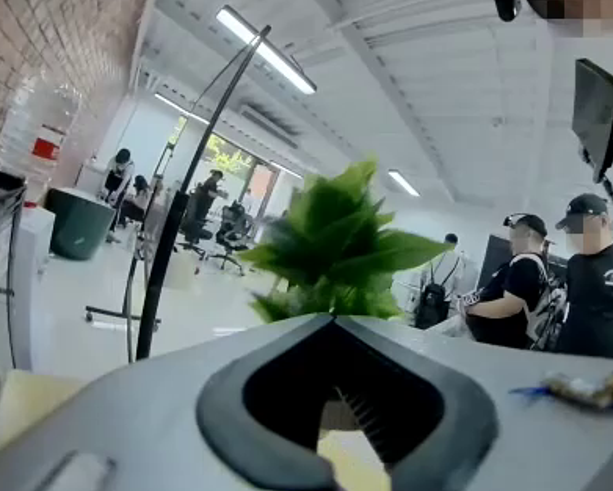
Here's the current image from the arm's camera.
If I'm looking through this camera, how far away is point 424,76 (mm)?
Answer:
1729 mm
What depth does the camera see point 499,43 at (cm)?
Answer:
97.2 cm
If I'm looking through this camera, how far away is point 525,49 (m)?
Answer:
0.880 m
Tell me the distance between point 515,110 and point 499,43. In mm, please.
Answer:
866 mm
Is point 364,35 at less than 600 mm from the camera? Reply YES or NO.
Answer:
NO
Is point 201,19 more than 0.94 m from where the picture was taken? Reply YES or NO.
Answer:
YES
